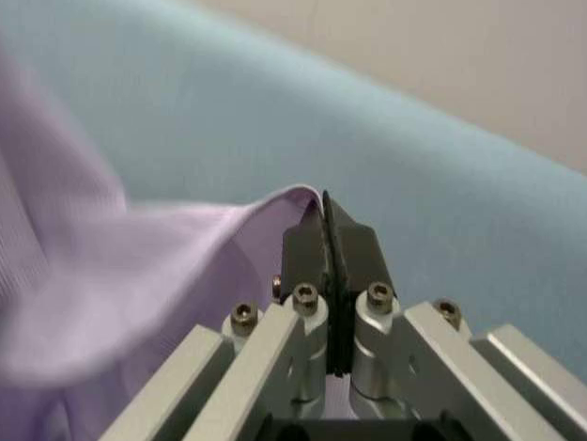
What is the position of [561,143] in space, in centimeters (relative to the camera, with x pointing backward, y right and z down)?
(-38.8, 34.4, -7.4)

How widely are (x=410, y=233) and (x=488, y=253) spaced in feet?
0.29

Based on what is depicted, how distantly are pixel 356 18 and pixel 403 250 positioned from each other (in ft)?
0.94

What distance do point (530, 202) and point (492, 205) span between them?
0.04 metres

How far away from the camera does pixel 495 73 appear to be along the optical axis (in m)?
0.41

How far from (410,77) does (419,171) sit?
0.14 meters

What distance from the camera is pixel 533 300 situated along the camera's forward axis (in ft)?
1.10

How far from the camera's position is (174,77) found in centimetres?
51.2

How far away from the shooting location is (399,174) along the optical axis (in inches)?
15.60

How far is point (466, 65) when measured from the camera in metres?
0.42

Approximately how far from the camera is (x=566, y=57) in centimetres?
37.1

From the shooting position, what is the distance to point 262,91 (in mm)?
477

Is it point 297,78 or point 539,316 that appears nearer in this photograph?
point 539,316

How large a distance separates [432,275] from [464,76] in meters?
0.22

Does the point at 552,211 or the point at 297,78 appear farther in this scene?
the point at 297,78

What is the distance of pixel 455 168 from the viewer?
1.236ft

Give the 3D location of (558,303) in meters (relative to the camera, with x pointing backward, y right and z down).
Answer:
(-0.327, 0.288, 0.067)

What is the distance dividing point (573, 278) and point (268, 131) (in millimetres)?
399

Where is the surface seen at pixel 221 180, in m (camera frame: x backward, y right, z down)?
(-0.509, -0.120, -0.050)

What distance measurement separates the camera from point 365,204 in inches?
16.32
